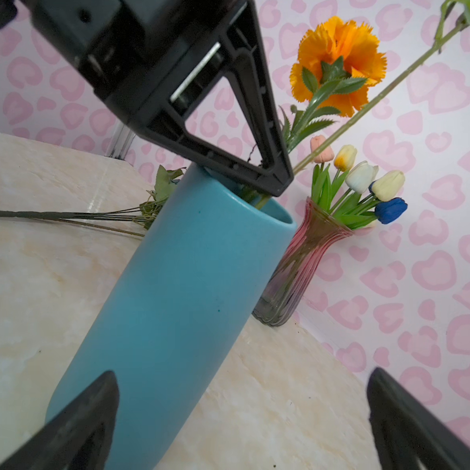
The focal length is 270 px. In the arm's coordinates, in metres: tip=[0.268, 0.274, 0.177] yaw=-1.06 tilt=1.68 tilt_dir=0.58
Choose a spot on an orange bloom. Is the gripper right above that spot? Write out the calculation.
Orange bloom: pixel (337, 38)
Spot straight below the gripper: below the picture
Gap right in the picture ~ -0.006 m
Gap up in the picture ~ 0.187 m
Picture right, in the arm's axes = (cos(yaw), sin(yaw)) = (cos(-1.06), sin(-1.06)) = (0.489, -0.872)
Picture up, in the arm's axes = (-sin(yaw), cos(yaw)) = (0.872, 0.489)
Move = gap right * picture right + gap up * picture up = -0.006 * (0.489, -0.872) + 0.187 * (0.872, 0.489) = (0.160, 0.097) m
Target = tip + move = (0.268, 0.274) + (0.160, 0.097) = (0.428, 0.371) m
Length of the move = sqrt(0.160**2 + 0.097**2) = 0.187 m
Lined up (within 0.02 m)? 0.187 >= 0.02, so no
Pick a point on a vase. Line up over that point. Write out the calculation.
Vase: pixel (319, 232)
Spot straight below the gripper: below the picture
Gap right in the picture ~ 0.150 m
Gap up in the picture ~ 0.343 m
Picture right, in the arm's axes = (cos(yaw), sin(yaw)) = (cos(-1.06), sin(-1.06)) = (0.489, -0.872)
Picture up, in the arm's axes = (-sin(yaw), cos(yaw)) = (0.872, 0.489)
Move = gap right * picture right + gap up * picture up = 0.150 * (0.489, -0.872) + 0.343 * (0.872, 0.489) = (0.372, 0.037) m
Target = tip + move = (0.268, 0.274) + (0.372, 0.037) = (0.640, 0.311) m
Length of the move = sqrt(0.372**2 + 0.037**2) = 0.374 m
Lined up before the move (within 0.02 m)? 0.374 >= 0.02, so no
